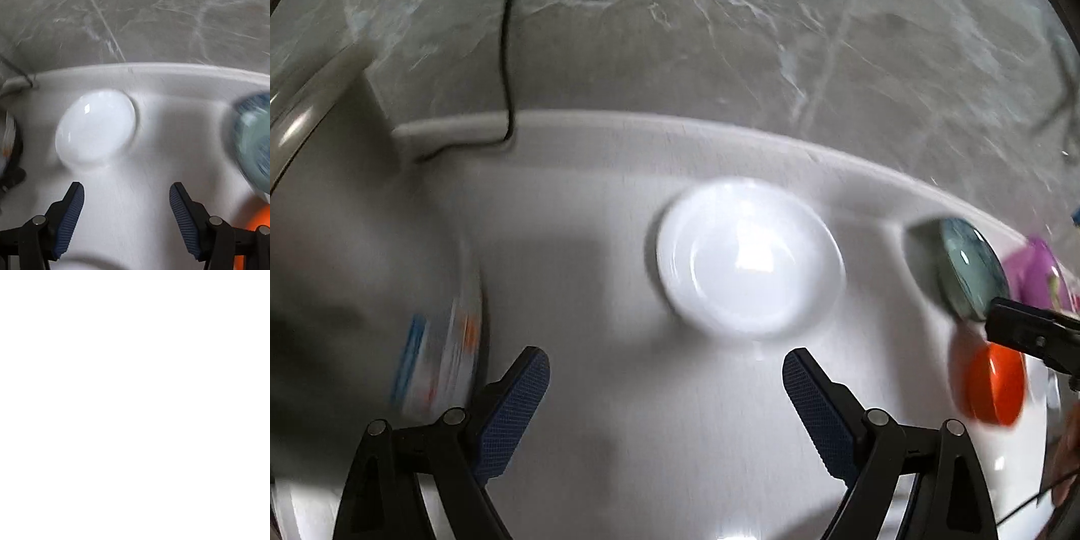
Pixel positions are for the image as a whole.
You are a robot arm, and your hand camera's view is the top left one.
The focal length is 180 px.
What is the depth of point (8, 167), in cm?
31.7
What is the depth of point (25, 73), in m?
0.388
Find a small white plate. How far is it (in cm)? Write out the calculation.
Position in the image: (96, 132)
Opposite edges: (59, 156), (130, 101)
Apparent span = sqrt((130 - 59)^2 + (156 - 101)^2) = 90 px
Physical span ≈ 15.5 cm
Depth = focal length * physical span / apparent span = 180 * 15.5 / 90 = 31.0 cm
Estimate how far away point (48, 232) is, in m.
0.068
